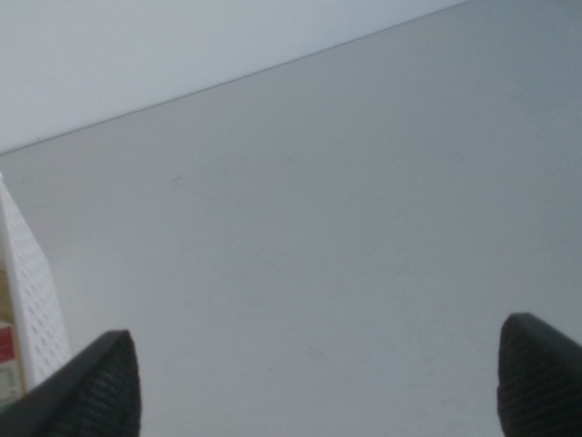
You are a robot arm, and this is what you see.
what's the real distance the dustbin at (16,272) to point (144,403)
Give it in millimetres. Just the number. -> 158
Which of the dustbin at (16,272) or point (116,184) is the shorter distance from the camera? -> dustbin at (16,272)
What's the camera's distance to point (144,403), in millimetres? Just the number. -> 464
Looking at this photo, what's the depth of point (389,33), in millimetres? Just the number. -> 717
what depth is point (332,66) at
Give it in millimetres. Just the number. -> 692
Which one is closer to the lens, point (211,339) or point (450,9), in this image? -> point (211,339)
At what distance from the camera does point (557,34) appear, in millimetres? Just the number. -> 677
For the log: distance between point (211,339) and point (389,33), in millimetres? Just the number. -> 436
